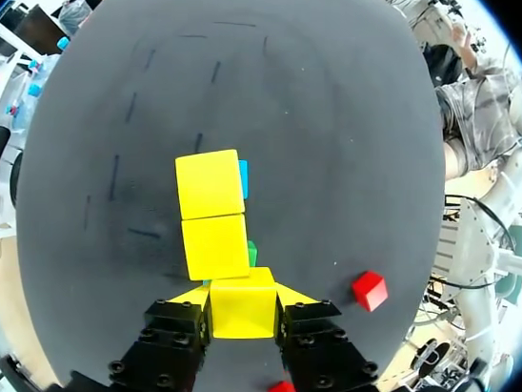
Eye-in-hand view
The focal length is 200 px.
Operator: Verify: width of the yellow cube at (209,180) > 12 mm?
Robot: yes
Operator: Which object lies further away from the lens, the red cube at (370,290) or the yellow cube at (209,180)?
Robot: The red cube is the farther one.
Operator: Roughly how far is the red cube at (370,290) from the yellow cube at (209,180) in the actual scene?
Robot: Close to 19.3 cm.
